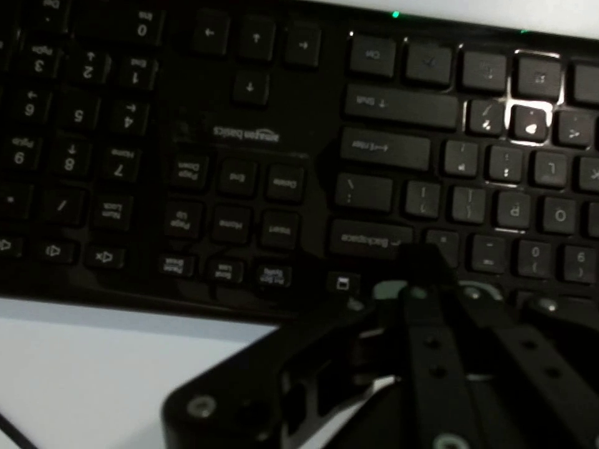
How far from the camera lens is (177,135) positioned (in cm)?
18.7

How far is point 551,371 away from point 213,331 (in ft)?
0.478

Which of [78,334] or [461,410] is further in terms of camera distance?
[78,334]

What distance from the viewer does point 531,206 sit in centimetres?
18.2

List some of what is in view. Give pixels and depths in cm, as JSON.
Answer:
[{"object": "Backspace key", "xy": [370, 238], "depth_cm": 17.9}, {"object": "keyboard", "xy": [279, 140], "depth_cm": 18.7}]

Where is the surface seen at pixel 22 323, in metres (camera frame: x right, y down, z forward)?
(-0.118, 0.042, 0.204)

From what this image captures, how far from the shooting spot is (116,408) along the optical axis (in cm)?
20.1

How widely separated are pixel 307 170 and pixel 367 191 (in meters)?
0.026

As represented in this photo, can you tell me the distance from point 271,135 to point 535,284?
12.2cm

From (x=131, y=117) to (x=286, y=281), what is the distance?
0.089 metres

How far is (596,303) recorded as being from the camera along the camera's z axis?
0.580ft

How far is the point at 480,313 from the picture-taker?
4.49 inches

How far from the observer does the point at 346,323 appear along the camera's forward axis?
0.112 meters

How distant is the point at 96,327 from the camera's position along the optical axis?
0.204 metres

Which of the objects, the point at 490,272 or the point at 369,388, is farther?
the point at 490,272

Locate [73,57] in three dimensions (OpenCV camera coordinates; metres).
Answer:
(-0.089, -0.067, 0.190)

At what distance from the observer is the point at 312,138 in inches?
7.35

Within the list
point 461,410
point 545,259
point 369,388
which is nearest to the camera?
point 461,410
